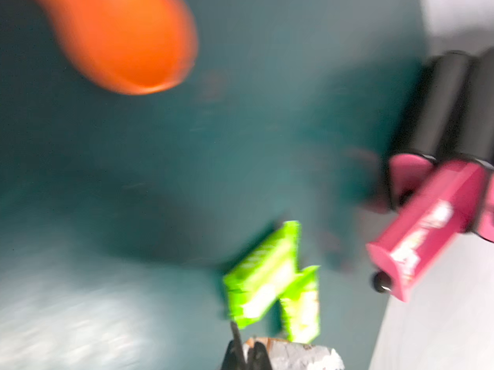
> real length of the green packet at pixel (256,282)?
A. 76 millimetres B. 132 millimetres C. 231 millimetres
A
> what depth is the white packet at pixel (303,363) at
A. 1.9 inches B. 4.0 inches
B
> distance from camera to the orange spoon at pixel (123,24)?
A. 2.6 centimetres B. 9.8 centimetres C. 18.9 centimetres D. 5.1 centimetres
B
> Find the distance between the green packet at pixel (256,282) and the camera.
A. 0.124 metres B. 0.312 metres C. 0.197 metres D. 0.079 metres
C
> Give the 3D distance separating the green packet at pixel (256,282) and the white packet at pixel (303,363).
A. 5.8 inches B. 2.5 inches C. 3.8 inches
C
